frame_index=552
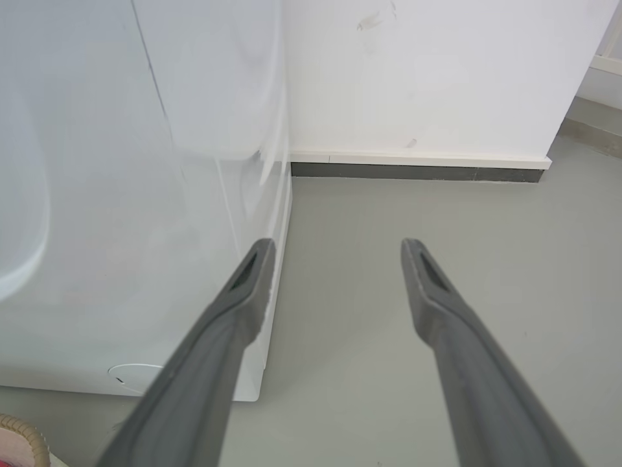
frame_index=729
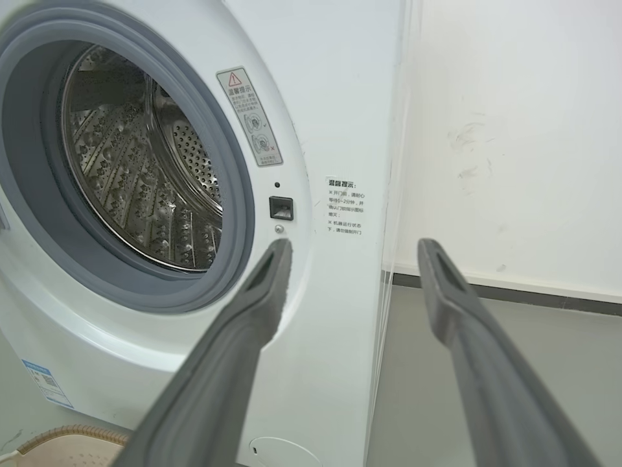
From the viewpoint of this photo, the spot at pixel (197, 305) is 399 mm away.
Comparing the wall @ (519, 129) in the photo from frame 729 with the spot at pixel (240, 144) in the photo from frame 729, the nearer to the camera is the spot at pixel (240, 144) in the photo from frame 729.
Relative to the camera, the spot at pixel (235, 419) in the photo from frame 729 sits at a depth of 68 mm.
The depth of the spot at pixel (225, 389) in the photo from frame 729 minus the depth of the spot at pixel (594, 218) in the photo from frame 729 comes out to -639 mm.
